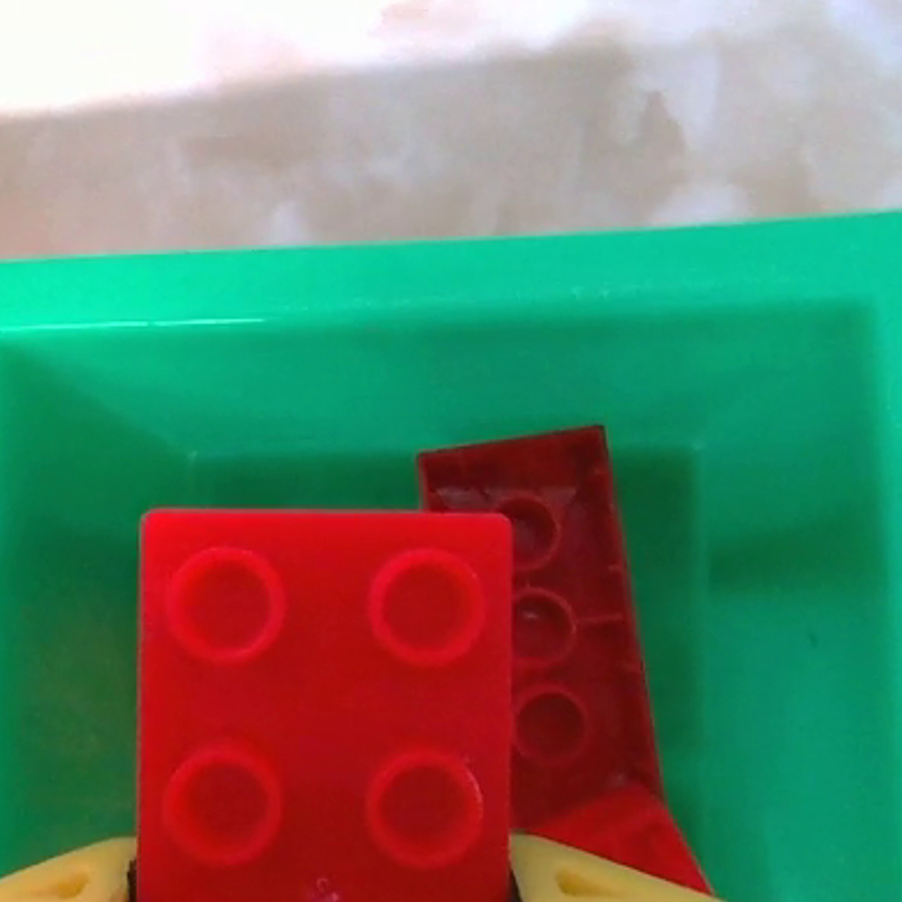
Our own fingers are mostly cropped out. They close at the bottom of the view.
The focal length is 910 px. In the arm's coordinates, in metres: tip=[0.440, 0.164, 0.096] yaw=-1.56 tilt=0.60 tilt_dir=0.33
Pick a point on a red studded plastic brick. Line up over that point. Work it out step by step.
Red studded plastic brick: pixel (322, 741)
Spot straight below the gripper: (323, 885)
Error right in the image ≈ 0.003 m
Error up in the image ≈ 0.016 m
Image right, in the arm's axes = (cos(yaw), sin(yaw)) = (cos(-1.56), sin(-1.56)) = (0.011, -1.000)
Image up, in the arm's axes = (-sin(yaw), cos(yaw)) = (1.000, 0.011)
Move = error right × image right + error up × image up = 0.003 × (0.011, -1.000) + 0.016 × (1.000, 0.011) = (0.016, -0.003) m
Target = tip + move = (0.440, 0.164) + (0.016, -0.003) = (0.456, 0.161) m
Distance to move = √(0.016² + (-0.003)²) = 0.016 m
Already lined up (within 0.02 m)? 0.016 < 0.02, so yes
